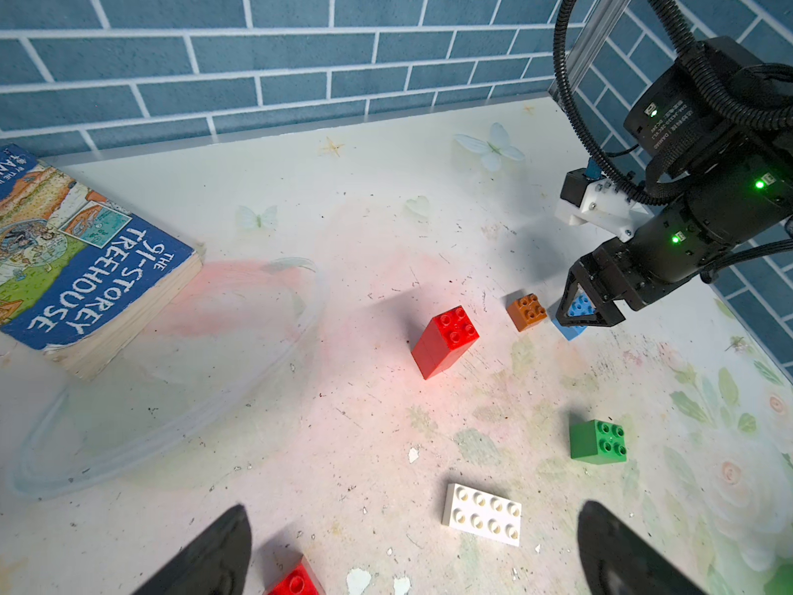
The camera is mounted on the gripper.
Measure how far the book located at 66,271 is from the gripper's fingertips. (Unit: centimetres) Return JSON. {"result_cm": 34.2}
